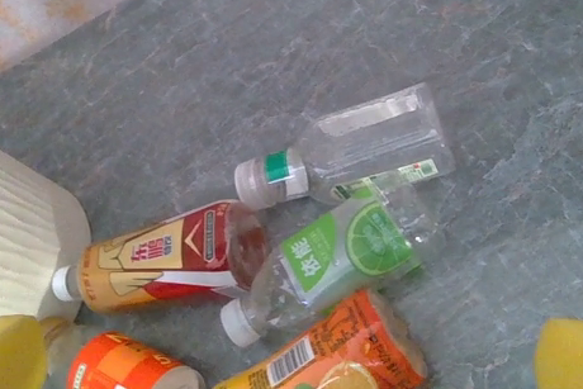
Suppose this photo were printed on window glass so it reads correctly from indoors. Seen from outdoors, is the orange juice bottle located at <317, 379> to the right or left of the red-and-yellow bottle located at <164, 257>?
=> left
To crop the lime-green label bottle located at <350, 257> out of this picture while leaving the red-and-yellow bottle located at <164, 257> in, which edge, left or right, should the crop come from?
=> right
